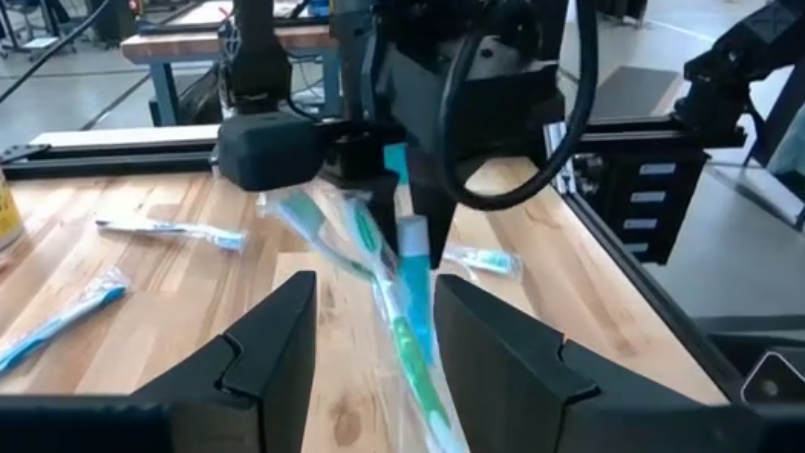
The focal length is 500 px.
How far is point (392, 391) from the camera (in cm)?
34.4
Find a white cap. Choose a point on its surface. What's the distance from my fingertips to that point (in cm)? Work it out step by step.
Where the fingertips would meet: at (378, 303), depth ≈ 11.0 cm
White cap: at (412, 225), depth ≈ 27.1 cm
Ahead = object depth − fingertip depth = 27.1 − 11.0 = 16.1 cm
Right of the fingertips ≈ 3.4 cm
Down from the fingertips ≈ -1.4 cm
Total distance = √(ahead² + right² + down²) = √(16.1² + 3.4² + (-1.4)²) = 16.5 cm
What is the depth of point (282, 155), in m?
0.221
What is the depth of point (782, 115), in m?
2.141
